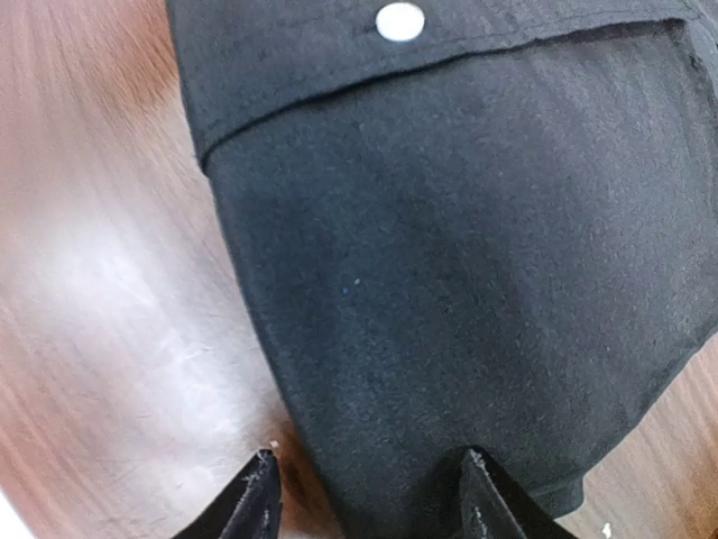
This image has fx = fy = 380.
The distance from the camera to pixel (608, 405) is 96 millimeters.
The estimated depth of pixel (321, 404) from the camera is 90 millimeters.
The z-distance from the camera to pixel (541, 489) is 94 millimeters.
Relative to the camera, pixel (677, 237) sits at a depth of 102 millimeters.
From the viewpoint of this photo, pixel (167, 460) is 95 millimeters away.
